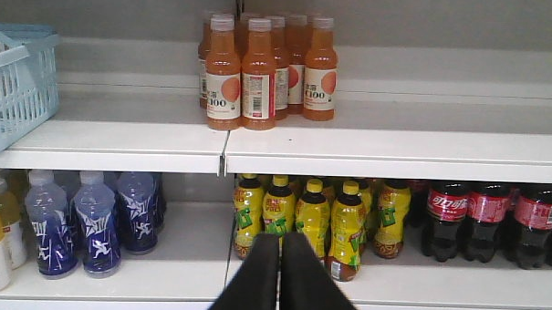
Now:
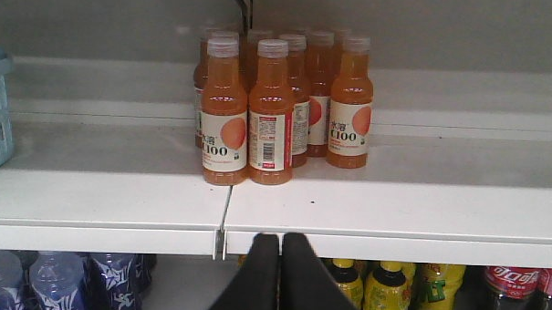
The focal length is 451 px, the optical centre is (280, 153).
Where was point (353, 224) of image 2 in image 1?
[319, 152]
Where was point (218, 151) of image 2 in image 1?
[219, 103]
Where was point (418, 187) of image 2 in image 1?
[371, 132]
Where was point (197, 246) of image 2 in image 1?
[205, 166]
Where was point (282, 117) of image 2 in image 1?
[267, 76]
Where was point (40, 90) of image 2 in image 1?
[72, 64]
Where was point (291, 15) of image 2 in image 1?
[274, 3]
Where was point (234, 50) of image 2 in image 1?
[231, 26]
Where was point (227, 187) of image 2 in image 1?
[226, 131]
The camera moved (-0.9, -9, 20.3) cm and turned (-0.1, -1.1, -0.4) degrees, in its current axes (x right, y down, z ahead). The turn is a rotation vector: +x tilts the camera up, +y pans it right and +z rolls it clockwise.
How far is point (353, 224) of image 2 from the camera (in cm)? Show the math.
Match in image 1: (319, 152)
Lens distortion: small
Corrected for the turn = (319, 152) rotated by (0.1, 1.1, 0.4) degrees = (328, 152)
Shift in y = 152 - 224 = -72 px
Pixels from centre = 152 - 153 = -1 px
Depth = (focal length * move down - pixels from centre * move ahead) / shift = (451 * (-9) - (-1) * 20.3) / (-72) = (-4059 - (-20.3)) / (-72) = -4038.7 / (-72) = 56.1 cm
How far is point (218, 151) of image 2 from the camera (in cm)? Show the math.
Match in image 1: (219, 103)
Lens distortion: small
Corrected for the turn = (219, 103) rotated by (0.1, 1.1, 0.4) degrees = (228, 102)
Shift in y = 102 - 151 = -49 px
Pixels from centre = 102 - 153 = -51 px
Depth = (focal length * move down - pixels from centre * move ahead) / shift = (451 * (-9) - (-51) * 20.3) / (-49) = (-4059 - (-1035.3)) / (-49) = -3023.7 / (-49) = 61.7 cm
